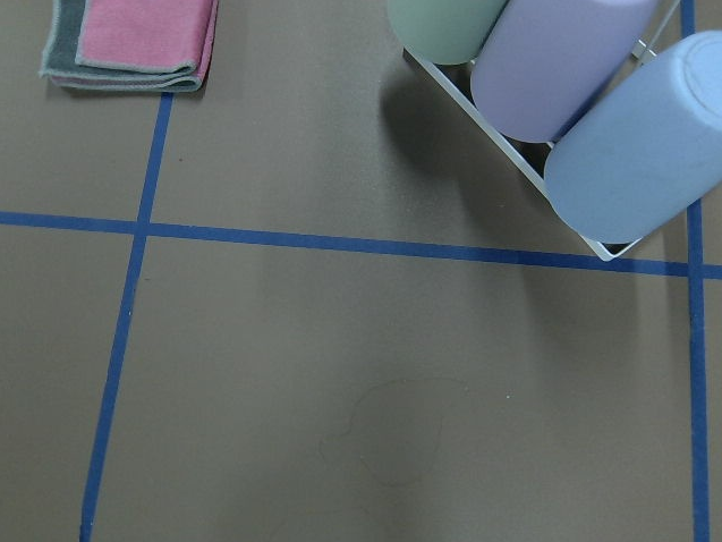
Say which is nearer to the lens: pixel x=92, y=17 or pixel x=707, y=476.
pixel x=707, y=476
Using depth, how far is pixel x=92, y=17 from pixel x=593, y=384?
47.1 cm
What's the range from the camera to pixel x=347, y=259?
38.1 cm
Range to pixel x=65, y=440?
36.9 cm
Please determine whether pixel x=43, y=157 is closer to the camera than pixel x=622, y=349.
no
